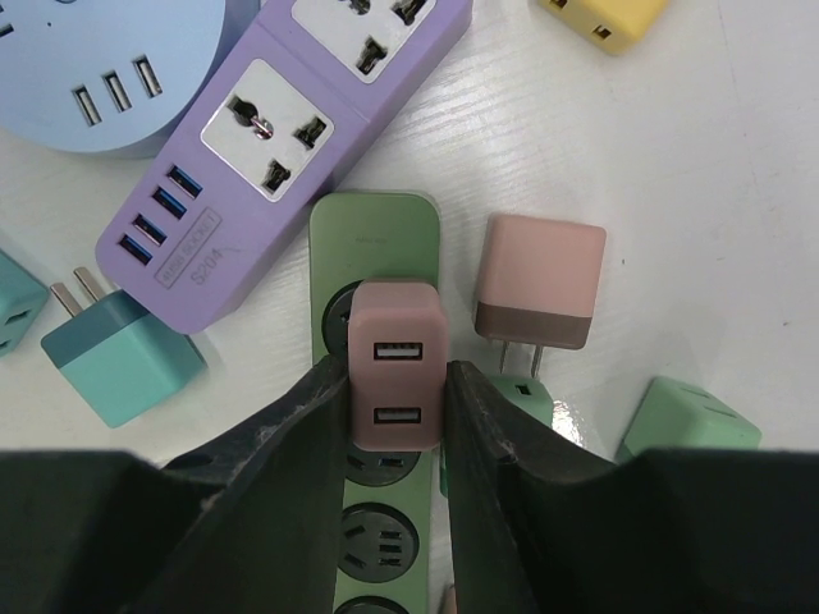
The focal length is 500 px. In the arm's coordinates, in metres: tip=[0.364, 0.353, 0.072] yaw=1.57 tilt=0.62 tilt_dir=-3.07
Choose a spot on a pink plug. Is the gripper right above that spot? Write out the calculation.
Pink plug: at (399, 329)
Spot straight below the gripper: (406, 312)
Gap right in the picture ≈ 0.002 m
Gap up in the picture ≈ 0.017 m (measured in the arm's xy plane; from this camera angle, the point appears below the landing spot)
Picture right, in the arm's axes = (cos(yaw), sin(yaw)) = (cos(1.57), sin(1.57)) = (0.001, 1.000)
Picture up, in the arm's axes = (-sin(yaw), cos(yaw)) = (-1.000, 0.001)
Move = gap right * picture right + gap up * picture up = 0.002 * (0.001, 1.000) + 0.017 * (-1.000, 0.001) = (-0.017, 0.002) m
Goal = tip + move = (0.364, 0.353) + (-0.017, 0.002) = (0.347, 0.355) m
Distance to move = sqrt((-0.017)^2 + 0.002^2) = 0.017 m
Lined up (within 0.02 m)? 0.017 < 0.02, so yes
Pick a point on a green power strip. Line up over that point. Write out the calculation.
Green power strip: at (367, 236)
Spot straight below the gripper: (406, 312)
Gap right in the picture ≈ -0.012 m
Gap up in the picture ≈ 0.035 m
Picture right, in the arm's axes = (cos(yaw), sin(yaw)) = (cos(1.57), sin(1.57)) = (0.001, 1.000)
Picture up, in the arm's axes = (-sin(yaw), cos(yaw)) = (-1.000, 0.001)
Move = gap right * picture right + gap up * picture up = -0.012 * (0.001, 1.000) + 0.035 * (-1.000, 0.001) = (-0.035, -0.012) m
Goal = tip + move = (0.364, 0.353) + (-0.035, -0.012) = (0.329, 0.341) m
Distance to move = sqrt((-0.035)^2 + (-0.012)^2) = 0.037 m
Lined up before the move (within 0.02 m)? 0.037 >= 0.02, so no
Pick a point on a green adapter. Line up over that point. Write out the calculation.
Green adapter: at (115, 352)
Spot straight below the gripper: (406, 312)
Gap right in the picture ≈ -0.110 m
Gap up in the picture ≈ -0.011 m
Picture right, in the arm's axes = (cos(yaw), sin(yaw)) = (cos(1.57), sin(1.57)) = (0.001, 1.000)
Picture up, in the arm's axes = (-sin(yaw), cos(yaw)) = (-1.000, 0.001)
Move = gap right * picture right + gap up * picture up = -0.110 * (0.001, 1.000) + (-0.011) * (-1.000, 0.001) = (0.011, -0.110) m
Goal = tip + move = (0.364, 0.353) + (0.011, -0.110) = (0.375, 0.243) m
Distance to move = sqrt(0.011^2 + (-0.110)^2) = 0.111 m
Lined up before the move (within 0.02 m)? 0.111 >= 0.02, so no
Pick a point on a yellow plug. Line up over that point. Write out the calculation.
Yellow plug: at (612, 24)
Spot straight below the gripper: (406, 312)
Gap right in the picture ≈ 0.065 m
Gap up in the picture ≈ 0.102 m
Picture right, in the arm's axes = (cos(yaw), sin(yaw)) = (cos(1.57), sin(1.57)) = (0.001, 1.000)
Picture up, in the arm's axes = (-sin(yaw), cos(yaw)) = (-1.000, 0.001)
Move = gap right * picture right + gap up * picture up = 0.065 * (0.001, 1.000) + 0.102 * (-1.000, 0.001) = (-0.102, 0.065) m
Goal = tip + move = (0.364, 0.353) + (-0.102, 0.065) = (0.262, 0.418) m
Distance to move = sqrt((-0.102)^2 + 0.065^2) = 0.121 m
Lined up before the move (within 0.02 m)? 0.121 >= 0.02, so no
